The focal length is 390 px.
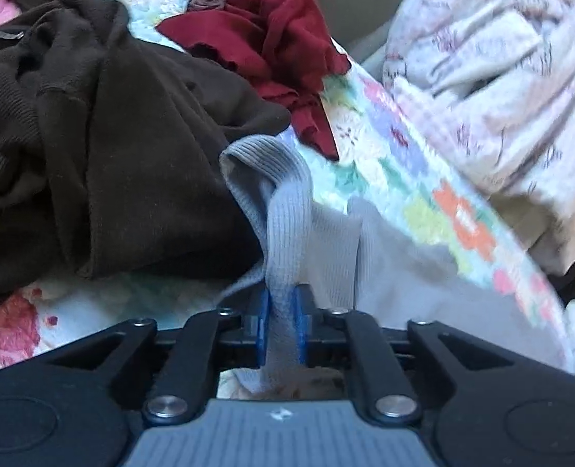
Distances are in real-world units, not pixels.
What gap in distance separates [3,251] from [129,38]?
126 millimetres

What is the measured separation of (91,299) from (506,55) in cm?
94.4

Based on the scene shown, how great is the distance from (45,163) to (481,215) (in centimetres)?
76.4

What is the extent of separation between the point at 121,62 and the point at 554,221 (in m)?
1.12

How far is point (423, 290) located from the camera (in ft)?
1.28

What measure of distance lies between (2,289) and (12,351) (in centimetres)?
2.9

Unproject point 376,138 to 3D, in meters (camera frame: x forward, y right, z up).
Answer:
(0.557, 0.132, 0.140)

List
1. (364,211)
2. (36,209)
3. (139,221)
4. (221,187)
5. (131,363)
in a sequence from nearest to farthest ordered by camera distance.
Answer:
(131,363) < (36,209) < (139,221) < (221,187) < (364,211)

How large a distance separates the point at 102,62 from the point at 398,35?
0.95 meters

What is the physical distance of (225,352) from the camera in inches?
3.70

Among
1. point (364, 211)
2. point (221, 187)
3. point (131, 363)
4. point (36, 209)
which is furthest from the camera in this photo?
point (364, 211)

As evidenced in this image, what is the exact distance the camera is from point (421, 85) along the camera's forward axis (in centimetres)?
88.8

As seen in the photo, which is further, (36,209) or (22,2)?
(22,2)

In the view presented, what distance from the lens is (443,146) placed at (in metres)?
0.75

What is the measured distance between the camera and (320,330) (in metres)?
0.10

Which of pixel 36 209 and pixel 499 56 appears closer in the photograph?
pixel 36 209

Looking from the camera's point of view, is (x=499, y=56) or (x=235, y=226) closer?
(x=235, y=226)

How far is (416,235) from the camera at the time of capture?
1.571 feet

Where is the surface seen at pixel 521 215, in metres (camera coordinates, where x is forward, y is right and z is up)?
(1.002, 0.691, 0.042)

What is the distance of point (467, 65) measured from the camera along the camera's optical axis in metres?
0.81

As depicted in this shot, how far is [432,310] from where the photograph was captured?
377mm

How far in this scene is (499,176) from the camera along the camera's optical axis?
80.0 cm

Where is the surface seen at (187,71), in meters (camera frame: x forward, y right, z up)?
(0.300, -0.084, 0.136)
